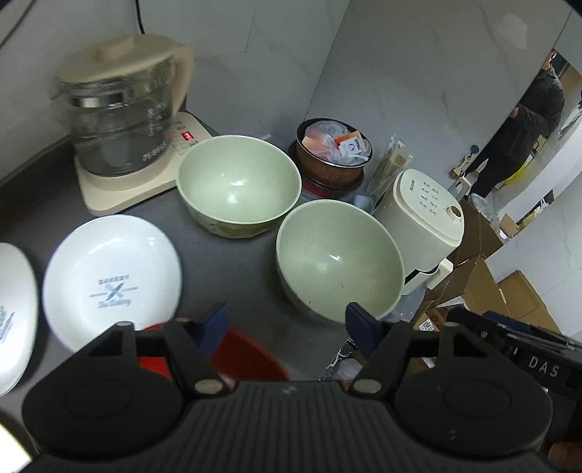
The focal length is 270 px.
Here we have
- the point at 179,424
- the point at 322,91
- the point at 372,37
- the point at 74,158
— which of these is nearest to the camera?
the point at 179,424

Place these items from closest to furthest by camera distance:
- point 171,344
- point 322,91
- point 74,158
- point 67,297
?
point 171,344
point 67,297
point 74,158
point 322,91

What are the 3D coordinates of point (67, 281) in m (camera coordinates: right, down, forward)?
(-0.252, 0.045, 0.232)

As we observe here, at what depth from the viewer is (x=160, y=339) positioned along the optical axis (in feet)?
0.278

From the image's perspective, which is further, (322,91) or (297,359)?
(322,91)

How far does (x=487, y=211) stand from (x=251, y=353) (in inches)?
59.72

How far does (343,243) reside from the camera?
341mm

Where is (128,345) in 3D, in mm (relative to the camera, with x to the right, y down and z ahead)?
(-52, 34, 73)

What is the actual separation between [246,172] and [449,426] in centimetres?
36.3

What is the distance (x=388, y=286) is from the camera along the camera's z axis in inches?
11.63

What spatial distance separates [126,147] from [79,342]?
0.222 m

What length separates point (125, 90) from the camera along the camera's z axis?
0.678 feet

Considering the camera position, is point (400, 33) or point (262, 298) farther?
point (400, 33)

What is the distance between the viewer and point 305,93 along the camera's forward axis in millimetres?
822

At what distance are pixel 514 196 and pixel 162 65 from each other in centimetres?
265.2

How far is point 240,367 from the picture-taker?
21.8cm

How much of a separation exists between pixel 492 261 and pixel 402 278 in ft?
2.512

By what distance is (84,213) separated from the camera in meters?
0.300

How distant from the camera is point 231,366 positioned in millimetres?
221

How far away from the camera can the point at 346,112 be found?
83.2 centimetres

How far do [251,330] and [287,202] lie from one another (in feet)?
0.515

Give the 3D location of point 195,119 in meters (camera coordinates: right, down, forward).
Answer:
(-0.160, -0.212, 0.420)

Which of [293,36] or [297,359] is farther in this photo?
[293,36]
